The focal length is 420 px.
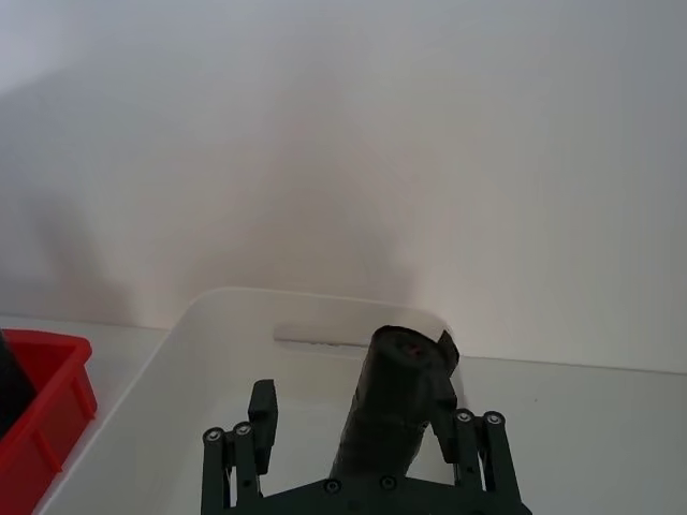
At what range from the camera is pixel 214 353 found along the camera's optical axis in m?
0.344

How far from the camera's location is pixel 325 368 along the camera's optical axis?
14.44 inches

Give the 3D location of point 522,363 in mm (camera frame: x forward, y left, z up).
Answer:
(439, -188, -110)

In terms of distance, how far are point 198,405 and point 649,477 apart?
1.195ft

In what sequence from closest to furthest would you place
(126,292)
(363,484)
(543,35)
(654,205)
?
1. (363,484)
2. (543,35)
3. (654,205)
4. (126,292)

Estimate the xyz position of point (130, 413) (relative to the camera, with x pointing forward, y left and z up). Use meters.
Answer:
(0.242, 0.122, -0.090)

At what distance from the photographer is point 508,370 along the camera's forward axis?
0.428 m

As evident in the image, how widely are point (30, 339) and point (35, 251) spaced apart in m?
0.121

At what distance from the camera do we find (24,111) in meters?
0.341

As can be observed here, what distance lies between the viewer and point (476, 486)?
0.118m

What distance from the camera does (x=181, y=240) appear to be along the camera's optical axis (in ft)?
1.303

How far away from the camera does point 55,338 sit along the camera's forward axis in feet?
1.095

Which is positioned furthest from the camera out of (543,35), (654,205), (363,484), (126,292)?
(126,292)

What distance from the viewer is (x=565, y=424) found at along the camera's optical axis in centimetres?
37.4

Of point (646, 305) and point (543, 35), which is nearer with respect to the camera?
point (543, 35)

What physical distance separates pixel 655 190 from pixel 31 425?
484 mm

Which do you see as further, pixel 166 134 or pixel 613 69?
pixel 166 134

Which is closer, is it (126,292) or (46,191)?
(46,191)

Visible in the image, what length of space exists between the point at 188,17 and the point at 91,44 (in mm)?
79

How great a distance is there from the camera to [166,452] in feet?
0.937

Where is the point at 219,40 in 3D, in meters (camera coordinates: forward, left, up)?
(0.302, 0.088, 0.157)

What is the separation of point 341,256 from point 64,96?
10.31 inches

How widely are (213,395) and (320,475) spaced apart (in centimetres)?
11.0
